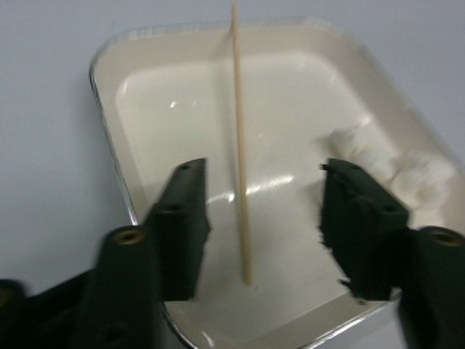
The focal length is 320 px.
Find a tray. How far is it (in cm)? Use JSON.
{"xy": [317, 87], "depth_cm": 18.7}
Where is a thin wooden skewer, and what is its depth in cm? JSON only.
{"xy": [244, 227], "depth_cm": 13.1}
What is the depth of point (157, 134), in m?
0.146
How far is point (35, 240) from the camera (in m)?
0.113
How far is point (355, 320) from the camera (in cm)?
12.3
